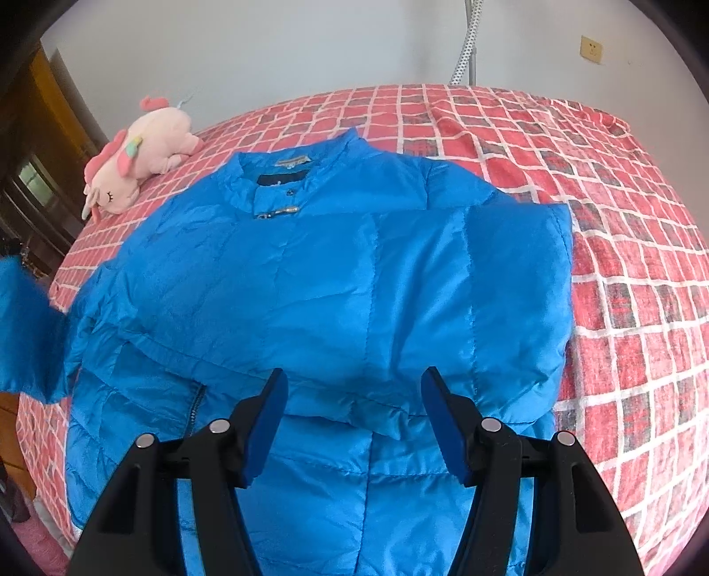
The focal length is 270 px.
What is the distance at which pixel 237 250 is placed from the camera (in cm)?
20.5

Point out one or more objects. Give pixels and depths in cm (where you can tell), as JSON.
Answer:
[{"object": "pink plush unicorn", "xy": [133, 164]}, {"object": "socket", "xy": [592, 49]}, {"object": "blue padded jacket", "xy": [310, 288], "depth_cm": 17.5}]

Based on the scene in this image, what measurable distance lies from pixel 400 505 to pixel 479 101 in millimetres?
546

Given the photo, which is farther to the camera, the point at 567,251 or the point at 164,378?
the point at 164,378

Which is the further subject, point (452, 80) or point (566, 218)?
point (452, 80)

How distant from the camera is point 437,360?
5.44 inches

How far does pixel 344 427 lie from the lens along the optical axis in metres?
0.134

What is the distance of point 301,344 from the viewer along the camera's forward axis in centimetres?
16.0

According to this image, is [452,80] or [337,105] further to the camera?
[452,80]

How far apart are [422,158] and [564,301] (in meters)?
0.192

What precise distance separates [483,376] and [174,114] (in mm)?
667

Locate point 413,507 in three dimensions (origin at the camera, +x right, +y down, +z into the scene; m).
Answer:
(0.029, 0.102, 0.104)

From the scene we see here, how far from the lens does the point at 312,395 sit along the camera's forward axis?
144mm

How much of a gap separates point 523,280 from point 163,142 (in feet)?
2.079

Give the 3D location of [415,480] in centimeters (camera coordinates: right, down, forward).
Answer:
(3.0, 8.9, 11.3)

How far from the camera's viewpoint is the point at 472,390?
0.406ft

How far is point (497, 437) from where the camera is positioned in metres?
0.066

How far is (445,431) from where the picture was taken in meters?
0.083
